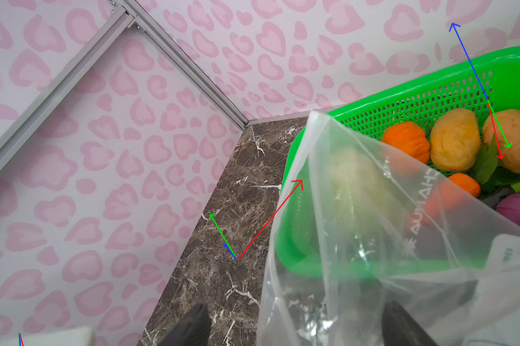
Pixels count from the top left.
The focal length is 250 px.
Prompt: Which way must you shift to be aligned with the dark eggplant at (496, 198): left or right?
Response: Right

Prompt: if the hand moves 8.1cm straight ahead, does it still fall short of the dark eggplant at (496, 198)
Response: Yes

